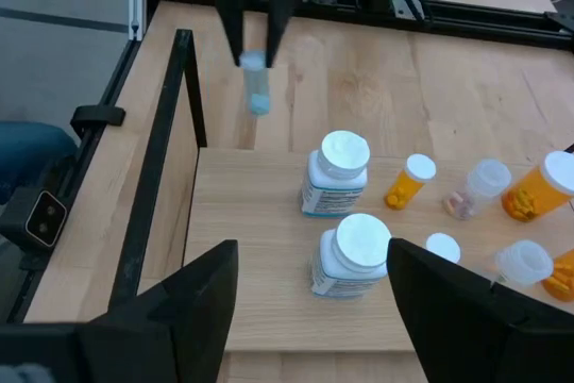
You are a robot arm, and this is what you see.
To move the view from the white-capped white plastic bottle at (x=488, y=179) over to the small pale blue bottle at (x=252, y=59), should the frame pan left or right?
a: right
b: left
Answer: b
In the picture, is moving to the white cap at (x=569, y=176) from the centre a move towards or away from the right edge?
a: towards
b: away from
Answer: a
If x runs from the photo's left edge rightward, is the small pale blue bottle at (x=252, y=59)'s x minus the white cap at (x=569, y=176)'s x positive?
a: no
b: yes
Answer: a
Moving the white-capped white plastic bottle at (x=488, y=179) which way, left or right, would make it less off-centre in the picture?
a: left
b: right
Answer: a
